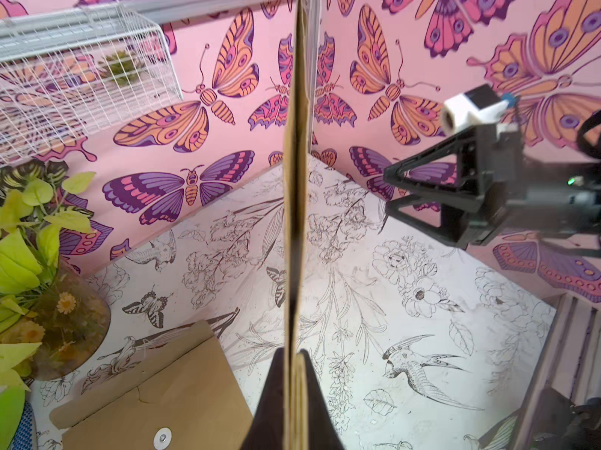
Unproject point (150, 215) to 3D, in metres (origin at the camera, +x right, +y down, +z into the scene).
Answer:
(-0.361, -0.021, 0.596)

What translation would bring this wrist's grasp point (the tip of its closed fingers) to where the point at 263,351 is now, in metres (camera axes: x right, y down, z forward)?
(-0.065, 0.162, 0.356)

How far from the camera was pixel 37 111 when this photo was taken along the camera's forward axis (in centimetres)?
37.3

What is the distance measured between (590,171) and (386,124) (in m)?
0.46

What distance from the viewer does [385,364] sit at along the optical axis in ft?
1.47

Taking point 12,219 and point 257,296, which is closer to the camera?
point 12,219

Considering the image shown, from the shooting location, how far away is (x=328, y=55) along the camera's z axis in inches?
25.66

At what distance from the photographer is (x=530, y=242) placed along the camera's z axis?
1.725 ft

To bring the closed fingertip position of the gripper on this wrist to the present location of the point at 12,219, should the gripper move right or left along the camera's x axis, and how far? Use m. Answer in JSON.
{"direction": "left", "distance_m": 0.365}

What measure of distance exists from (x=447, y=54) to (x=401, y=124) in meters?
0.15

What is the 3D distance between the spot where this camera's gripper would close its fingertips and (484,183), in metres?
0.20

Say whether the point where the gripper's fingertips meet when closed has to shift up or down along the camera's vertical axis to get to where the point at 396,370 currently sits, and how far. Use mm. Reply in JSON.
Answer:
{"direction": "down", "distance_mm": 183}

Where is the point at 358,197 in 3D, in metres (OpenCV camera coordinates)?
(0.158, -0.071, 0.703)

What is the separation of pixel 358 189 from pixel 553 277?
1.445ft

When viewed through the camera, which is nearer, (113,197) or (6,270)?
(6,270)

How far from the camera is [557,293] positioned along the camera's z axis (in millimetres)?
538

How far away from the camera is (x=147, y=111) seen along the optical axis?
0.48m

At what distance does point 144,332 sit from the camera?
0.47 metres

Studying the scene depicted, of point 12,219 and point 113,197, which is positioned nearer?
point 12,219

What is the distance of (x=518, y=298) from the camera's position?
52.8 centimetres

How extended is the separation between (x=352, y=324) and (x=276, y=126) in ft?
1.79

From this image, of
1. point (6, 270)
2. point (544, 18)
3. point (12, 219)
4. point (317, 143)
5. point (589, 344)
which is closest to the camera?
point (12, 219)

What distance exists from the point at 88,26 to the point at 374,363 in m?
0.65

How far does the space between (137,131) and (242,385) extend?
48.3 centimetres

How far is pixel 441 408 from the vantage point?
410 mm

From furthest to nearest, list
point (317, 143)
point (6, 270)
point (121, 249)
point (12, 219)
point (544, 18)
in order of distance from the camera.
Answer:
point (317, 143)
point (121, 249)
point (544, 18)
point (6, 270)
point (12, 219)

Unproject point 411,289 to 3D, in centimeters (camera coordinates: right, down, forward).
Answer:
(22.9, 12.5, 53.5)
